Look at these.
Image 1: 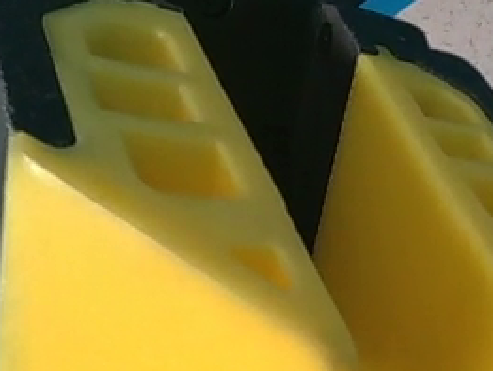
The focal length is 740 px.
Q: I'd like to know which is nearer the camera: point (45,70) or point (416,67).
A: point (45,70)
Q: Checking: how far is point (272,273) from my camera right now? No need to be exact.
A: 3 inches
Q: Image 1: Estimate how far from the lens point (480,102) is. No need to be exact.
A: 5 inches
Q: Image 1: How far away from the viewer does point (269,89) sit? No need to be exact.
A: 5 inches
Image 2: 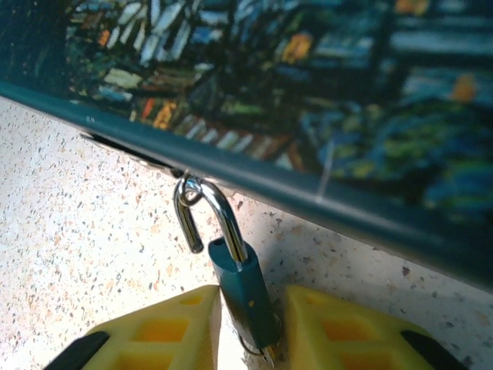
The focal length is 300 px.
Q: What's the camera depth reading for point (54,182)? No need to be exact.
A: 7 inches
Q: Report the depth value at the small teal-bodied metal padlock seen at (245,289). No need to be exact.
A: 3 inches
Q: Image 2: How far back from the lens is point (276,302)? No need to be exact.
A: 4 inches
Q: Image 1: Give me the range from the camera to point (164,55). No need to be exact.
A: 4 inches
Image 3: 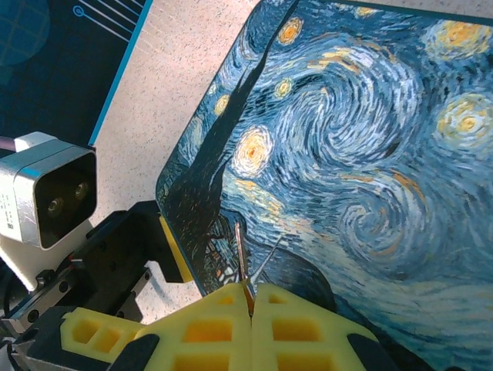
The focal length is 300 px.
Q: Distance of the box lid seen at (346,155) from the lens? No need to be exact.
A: 4 inches
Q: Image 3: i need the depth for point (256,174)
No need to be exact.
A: 5 inches
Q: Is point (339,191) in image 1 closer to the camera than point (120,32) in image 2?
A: no
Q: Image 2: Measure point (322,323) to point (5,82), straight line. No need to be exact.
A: 4 inches
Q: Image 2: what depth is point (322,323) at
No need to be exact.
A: 3 inches
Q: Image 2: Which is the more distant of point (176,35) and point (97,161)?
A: point (97,161)
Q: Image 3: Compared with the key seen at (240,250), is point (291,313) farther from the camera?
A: no
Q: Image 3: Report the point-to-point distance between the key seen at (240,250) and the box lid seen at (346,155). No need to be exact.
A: 2 inches
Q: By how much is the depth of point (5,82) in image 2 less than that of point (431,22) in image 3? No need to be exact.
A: 1 inch
